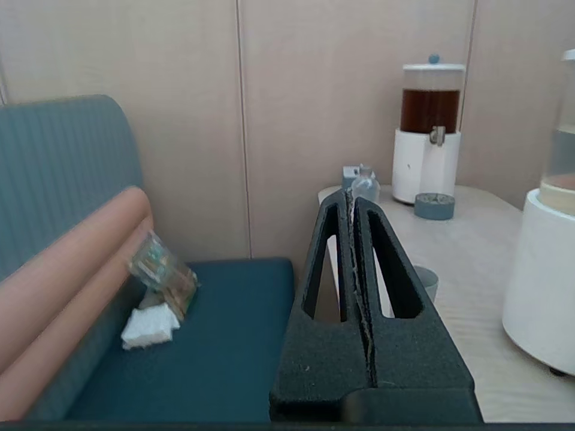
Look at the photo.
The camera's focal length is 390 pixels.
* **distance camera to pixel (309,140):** 1.506 m.
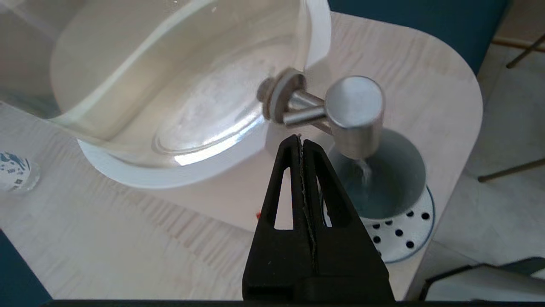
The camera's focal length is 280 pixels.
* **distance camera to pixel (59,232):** 0.497 m.
